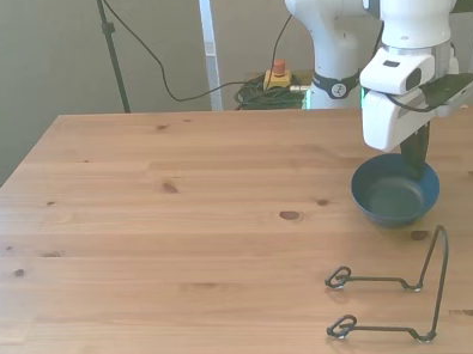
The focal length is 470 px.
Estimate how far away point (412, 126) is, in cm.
63.1
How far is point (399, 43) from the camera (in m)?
0.580
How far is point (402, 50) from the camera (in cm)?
58.1
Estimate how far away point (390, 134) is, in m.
0.590
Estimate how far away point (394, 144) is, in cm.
60.9
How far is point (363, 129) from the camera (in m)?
0.611
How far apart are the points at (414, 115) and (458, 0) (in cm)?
16.5
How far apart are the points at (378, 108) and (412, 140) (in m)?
0.108
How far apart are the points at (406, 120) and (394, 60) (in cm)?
8.1
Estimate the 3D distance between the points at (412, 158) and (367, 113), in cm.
13.5
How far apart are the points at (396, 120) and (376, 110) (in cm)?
3.3
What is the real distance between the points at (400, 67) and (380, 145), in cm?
10.0
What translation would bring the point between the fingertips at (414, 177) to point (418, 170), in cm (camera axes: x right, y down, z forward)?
-0.2, -1.2, -2.3
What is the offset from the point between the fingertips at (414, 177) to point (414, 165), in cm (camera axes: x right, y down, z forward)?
-0.8, -1.9, -2.6
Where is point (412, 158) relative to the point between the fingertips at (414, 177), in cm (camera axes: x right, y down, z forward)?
-1.4, -3.0, -3.2
